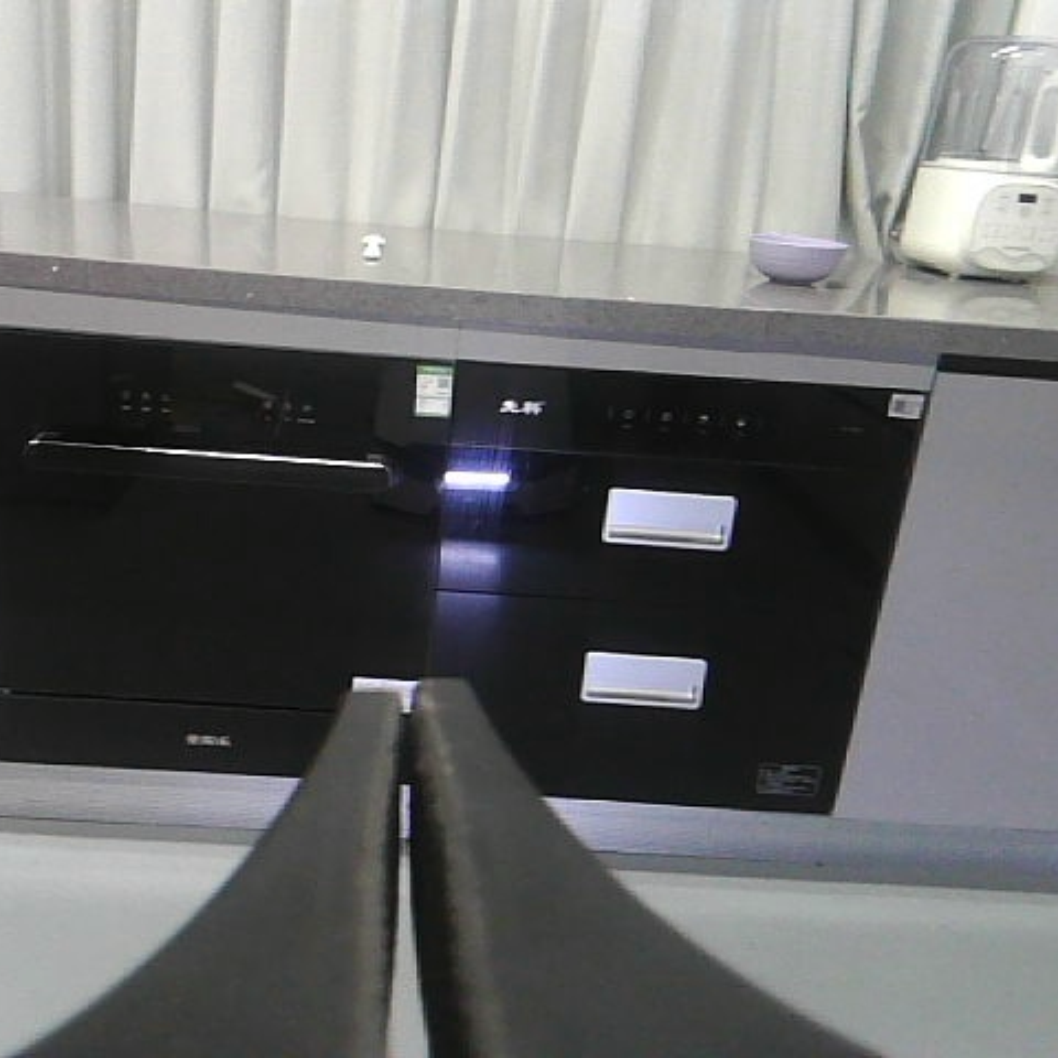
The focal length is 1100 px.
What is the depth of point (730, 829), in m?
1.577
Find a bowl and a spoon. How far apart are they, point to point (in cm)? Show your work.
Bowl: at (799, 258), depth: about 148.3 cm
Spoon: at (373, 236), depth: about 159.7 cm
Gap across the image: about 57.6 cm
Depth gap = 159.7 - 148.3 = 11.4 cm
Distance = sqrt(gap across the image^2 + depth gap^2) = sqrt(57.6^2 + 11.4^2) = 58.7 cm
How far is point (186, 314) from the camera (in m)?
1.315
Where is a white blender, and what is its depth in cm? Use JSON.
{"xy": [992, 153], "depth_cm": 173.9}
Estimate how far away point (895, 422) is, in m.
1.369
